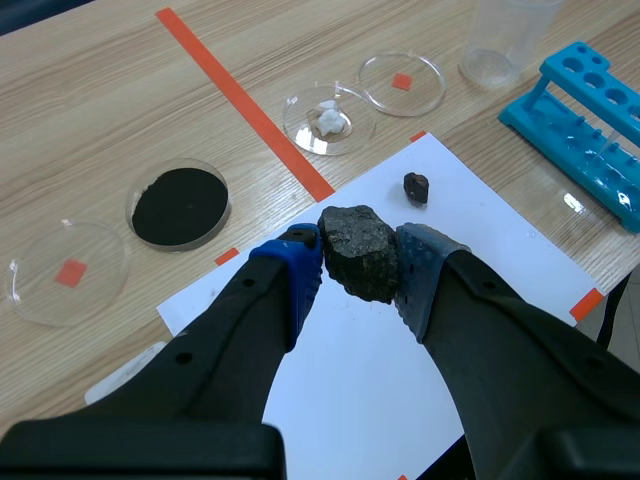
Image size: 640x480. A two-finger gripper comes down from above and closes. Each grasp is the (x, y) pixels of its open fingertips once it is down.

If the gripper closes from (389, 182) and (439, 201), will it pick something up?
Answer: Yes

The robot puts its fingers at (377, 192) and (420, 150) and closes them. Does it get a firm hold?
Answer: No

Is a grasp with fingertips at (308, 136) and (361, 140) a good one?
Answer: No

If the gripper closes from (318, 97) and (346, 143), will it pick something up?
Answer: Yes

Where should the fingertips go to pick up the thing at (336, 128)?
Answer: [[305, 120], [357, 121]]

